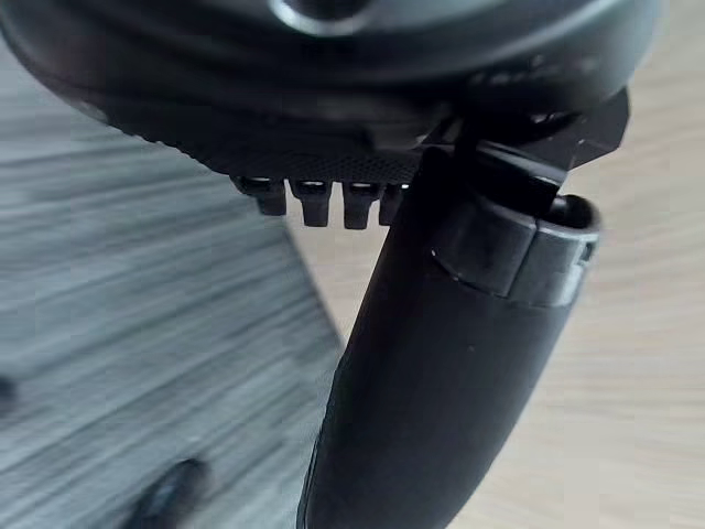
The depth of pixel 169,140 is 6.1 centimeters.
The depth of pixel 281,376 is 65.8 centimeters.
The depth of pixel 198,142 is 6.2 centimeters.
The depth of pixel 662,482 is 34.3 centimeters.
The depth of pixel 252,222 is 68.4 centimeters.
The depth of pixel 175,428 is 53.8 centimeters.
